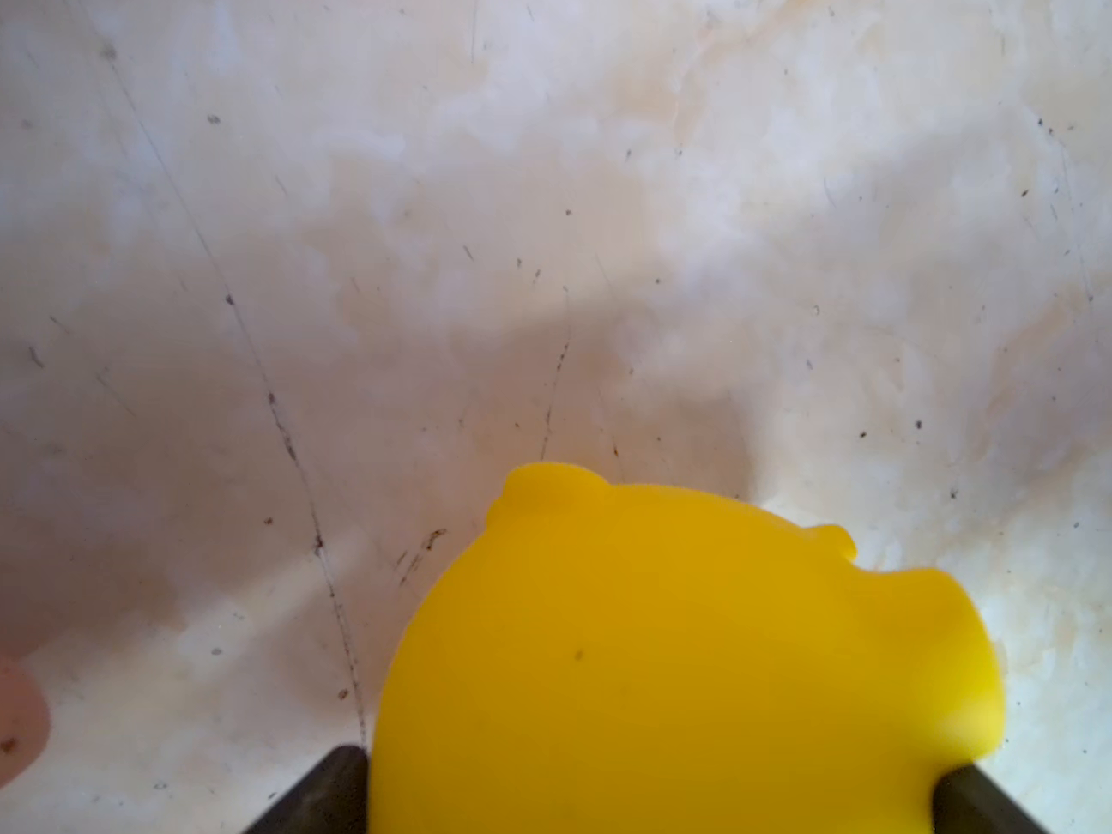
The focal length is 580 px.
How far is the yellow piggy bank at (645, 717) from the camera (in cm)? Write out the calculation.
True span ≈ 9.0 cm
Edges: (378, 717), (1001, 717)
Apparent span = 1001 − 378 = 623 px
Depth = focal length × true span / apparent span = 580 × 9.0 / 623 = 8.4 cm
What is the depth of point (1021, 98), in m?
0.19
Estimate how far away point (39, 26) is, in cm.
11.1
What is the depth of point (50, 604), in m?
0.12
